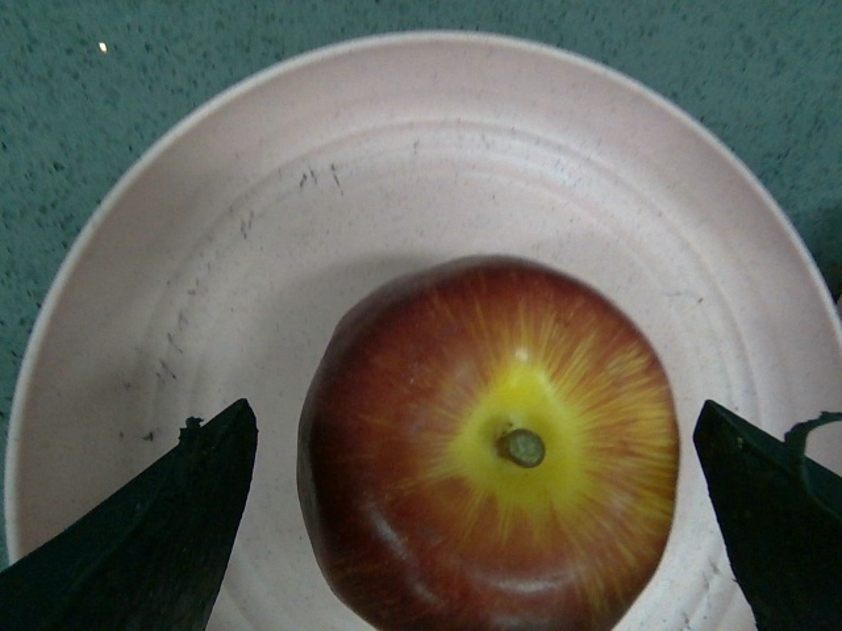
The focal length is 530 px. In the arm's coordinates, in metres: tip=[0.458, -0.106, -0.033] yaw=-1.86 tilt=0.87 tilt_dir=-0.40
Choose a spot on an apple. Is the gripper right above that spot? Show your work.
Apple: at (490, 427)
Going straight down, the gripper lands at: (473, 418)
Offset right in the picture ≈ -0.002 m
Offset up in the picture ≈ -0.005 m
Picture right, in the arm's axes = (cos(yaw), sin(yaw)) = (cos(-1.86), sin(-1.86)) = (-0.285, -0.958)
Picture up, in the arm's axes = (-sin(yaw), cos(yaw)) = (0.958, -0.285)
Move = offset right × picture right + offset up × picture up = -0.002 × (-0.285, -0.958) + (-0.005) × (0.958, -0.285) = (-0.004, 0.003) m
New position = tip + move = (0.458, -0.106) + (-0.004, 0.003) = (0.454, -0.103) m
Length of the move = √((-0.004)² + 0.003²) = 0.005 m
Lined up (within 0.02 m)? 0.005 < 0.02, so yes
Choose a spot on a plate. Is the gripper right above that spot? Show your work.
Plate: at (370, 161)
Going straight down, the gripper lands at: (473, 418)
Offset right in the picture ≈ -0.022 m
Offset up in the picture ≈ 0.081 m
Picture right, in the arm's axes = (cos(yaw), sin(yaw)) = (cos(-1.86), sin(-1.86)) = (-0.285, -0.958)
Picture up, in the arm's axes = (-sin(yaw), cos(yaw)) = (0.958, -0.285)
Move = offset right × picture right + offset up × picture up = -0.022 × (-0.285, -0.958) + 0.081 × (0.958, -0.285) = (0.084, -0.002) m
New position = tip + move = (0.458, -0.106) + (0.084, -0.002) = (0.542, -0.108) m
Length of the move = √(0.084² + (-0.002)²) = 0.084 m
Lined up (within 0.02 m)? 0.084 ≥ 0.02, so no
